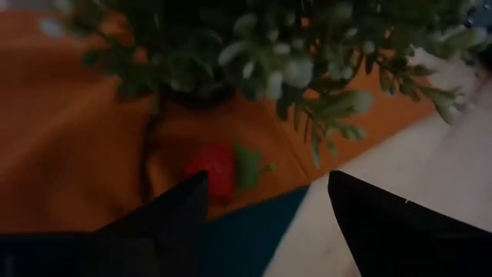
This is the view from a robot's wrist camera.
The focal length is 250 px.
Query: Vertically, in the gripper's view, how far is the orange cloth seen at [69, 131] from the jaws' center line, in metres?
Result: Go 0.017 m up.
Query: In this wrist-cam shot, is the orange cloth seen at [69, 131] on the left or the right side of the fingers?
Result: left
